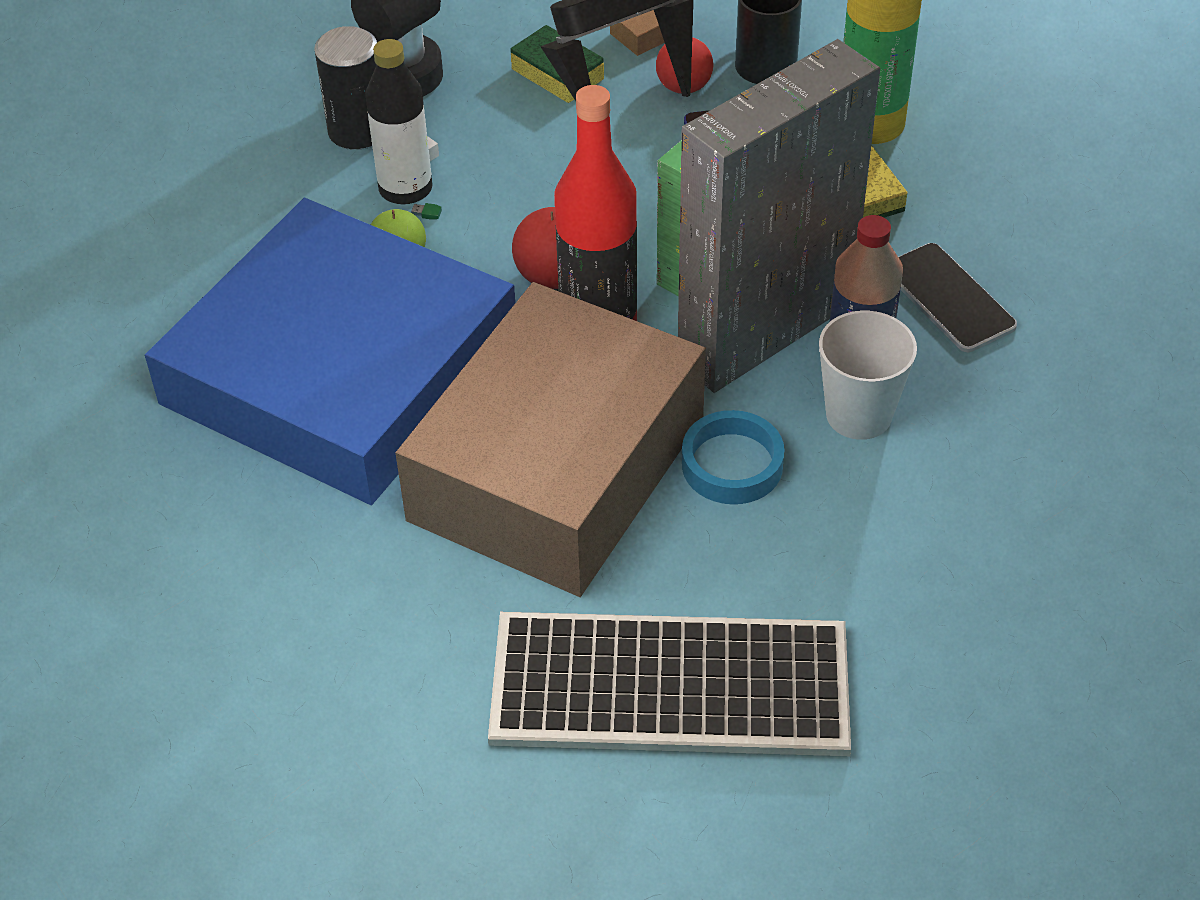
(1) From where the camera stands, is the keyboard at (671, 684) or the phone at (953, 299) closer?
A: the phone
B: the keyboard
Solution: B
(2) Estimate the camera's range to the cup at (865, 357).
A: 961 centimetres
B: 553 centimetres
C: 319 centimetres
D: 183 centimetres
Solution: D
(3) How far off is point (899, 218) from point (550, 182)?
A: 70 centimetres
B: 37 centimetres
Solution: B
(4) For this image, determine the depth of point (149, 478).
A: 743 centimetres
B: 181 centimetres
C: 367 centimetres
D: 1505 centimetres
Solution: B
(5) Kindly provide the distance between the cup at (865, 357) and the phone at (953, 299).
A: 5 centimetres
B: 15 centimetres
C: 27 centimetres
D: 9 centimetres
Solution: B
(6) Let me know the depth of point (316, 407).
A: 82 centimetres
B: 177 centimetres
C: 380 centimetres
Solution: B
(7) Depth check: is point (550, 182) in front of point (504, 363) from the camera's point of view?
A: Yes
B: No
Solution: B
